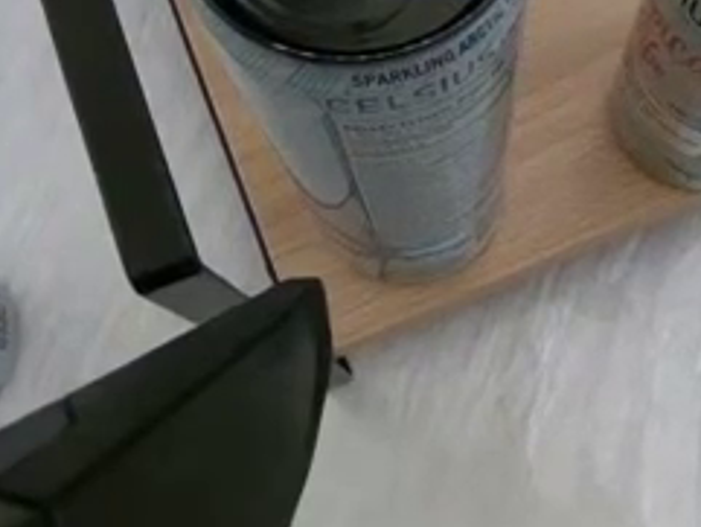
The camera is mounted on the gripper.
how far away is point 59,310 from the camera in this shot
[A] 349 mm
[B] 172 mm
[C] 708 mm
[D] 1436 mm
A
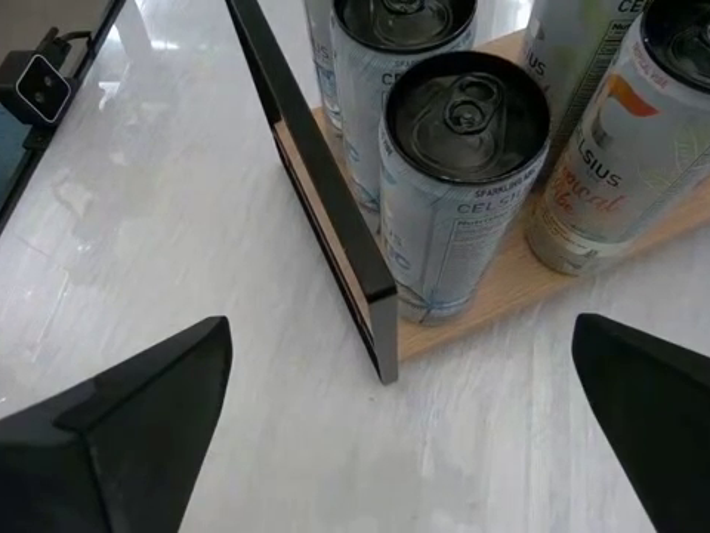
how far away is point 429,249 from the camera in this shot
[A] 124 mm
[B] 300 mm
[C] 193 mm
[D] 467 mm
C
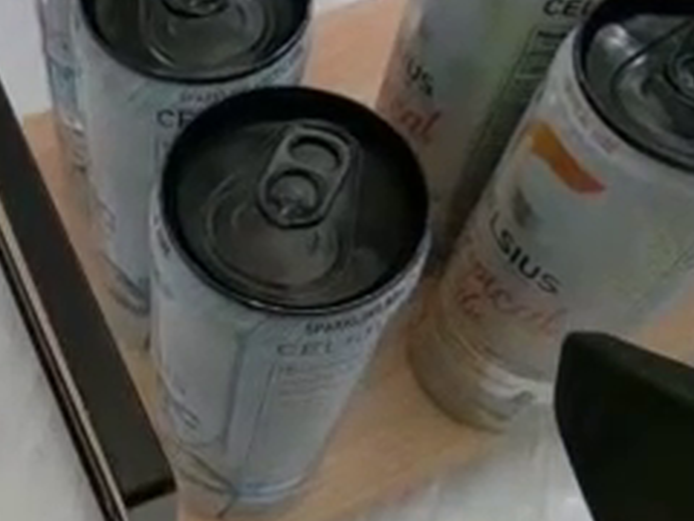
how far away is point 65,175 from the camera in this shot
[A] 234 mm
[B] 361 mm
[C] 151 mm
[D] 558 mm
B
